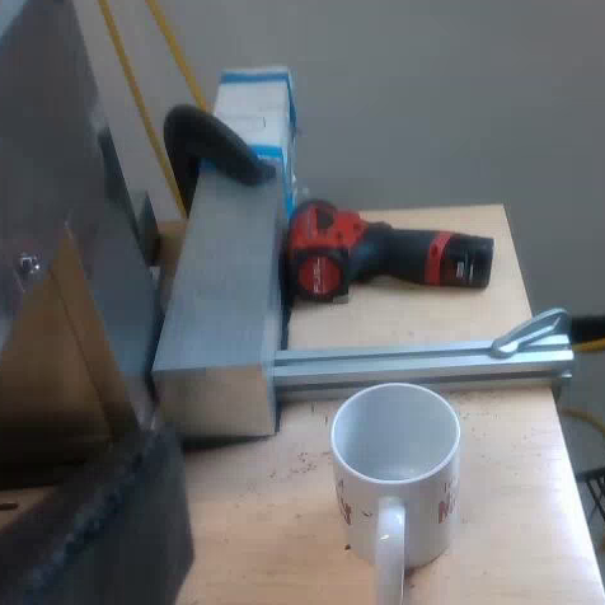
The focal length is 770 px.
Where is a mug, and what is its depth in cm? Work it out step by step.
Location: (427, 497)
Endpoints: (336, 494), (458, 494)
Apparent size = 458 − 336 = 122 px
Actual size ≈ 7.6 cm
Depth = focal length × actual size / apparent size = 770 × 7.6 / 122 = 48.0 cm
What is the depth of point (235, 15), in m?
1.15
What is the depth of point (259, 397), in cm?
56.3
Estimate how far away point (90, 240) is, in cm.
45.3
